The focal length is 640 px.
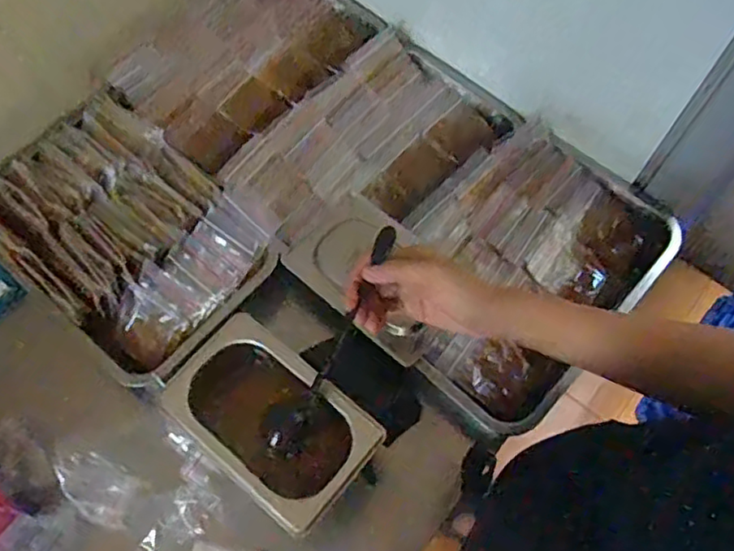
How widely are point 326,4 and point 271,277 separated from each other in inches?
15.19

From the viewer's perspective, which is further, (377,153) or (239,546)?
(377,153)

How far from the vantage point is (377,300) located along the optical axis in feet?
1.807

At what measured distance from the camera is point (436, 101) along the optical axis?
0.750 meters

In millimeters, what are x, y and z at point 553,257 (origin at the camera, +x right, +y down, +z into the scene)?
(196, -19, 665)

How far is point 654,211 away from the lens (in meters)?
0.676

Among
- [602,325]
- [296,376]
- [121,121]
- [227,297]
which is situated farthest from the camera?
[121,121]

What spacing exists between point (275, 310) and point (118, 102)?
0.316 m

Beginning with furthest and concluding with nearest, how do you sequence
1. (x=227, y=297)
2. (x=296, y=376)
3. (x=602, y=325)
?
1. (x=227, y=297)
2. (x=296, y=376)
3. (x=602, y=325)

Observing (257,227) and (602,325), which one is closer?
(602,325)

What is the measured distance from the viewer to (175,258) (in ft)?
2.157

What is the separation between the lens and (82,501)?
0.579 m

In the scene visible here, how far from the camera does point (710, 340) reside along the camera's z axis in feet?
1.544

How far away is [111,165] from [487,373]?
45.8cm

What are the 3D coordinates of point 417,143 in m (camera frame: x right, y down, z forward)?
(0.059, -0.154, 0.739)

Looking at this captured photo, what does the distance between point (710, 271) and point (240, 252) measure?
3.659ft

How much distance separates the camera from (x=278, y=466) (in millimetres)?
532

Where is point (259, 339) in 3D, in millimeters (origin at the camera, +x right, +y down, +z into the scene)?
(-98, 58, 581)

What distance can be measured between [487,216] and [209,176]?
30.5cm

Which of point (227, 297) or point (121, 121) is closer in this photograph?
point (227, 297)

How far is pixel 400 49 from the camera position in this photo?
768 millimetres

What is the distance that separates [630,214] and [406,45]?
0.337 m

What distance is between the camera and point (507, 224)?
0.675m
